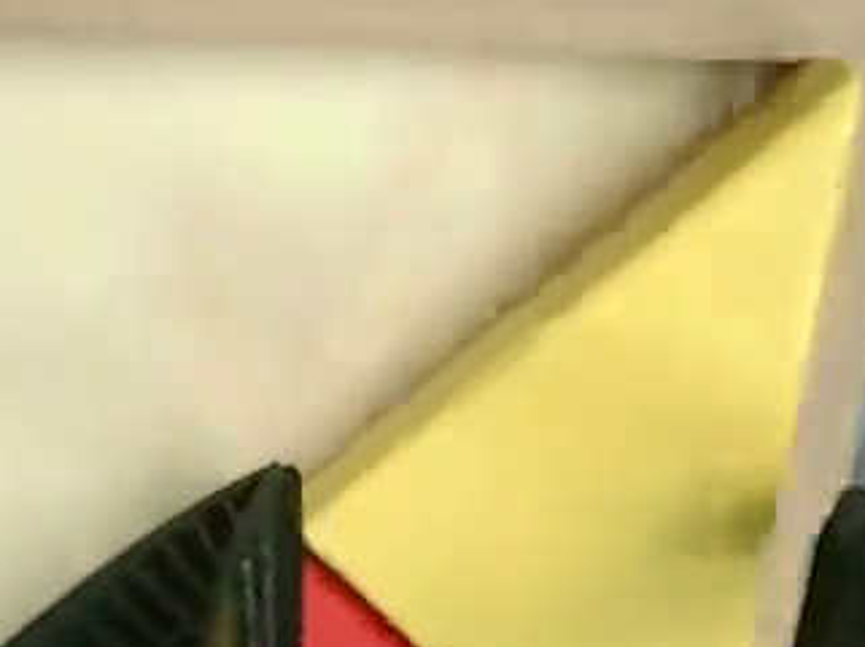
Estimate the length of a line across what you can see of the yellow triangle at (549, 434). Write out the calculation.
Physical size ≈ 4.1 cm
Opposite edges: (404, 405), (787, 483)
Size in the image = √((787 - 404)² + (483 - 405)²) = 391 px
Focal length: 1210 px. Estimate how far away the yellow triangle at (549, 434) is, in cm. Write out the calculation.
Distance from the camera = focal length · physical size / size in the image = 1210 · 4.1 / 391 = 12.7 cm
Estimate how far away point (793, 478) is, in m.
0.127
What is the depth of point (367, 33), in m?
0.112
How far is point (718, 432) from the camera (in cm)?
12.3
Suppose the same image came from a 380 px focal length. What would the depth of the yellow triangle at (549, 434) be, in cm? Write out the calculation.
Distance from the camera = focal length · physical size / size in the image = 380 · 4.1 / 391 = 4.0 cm
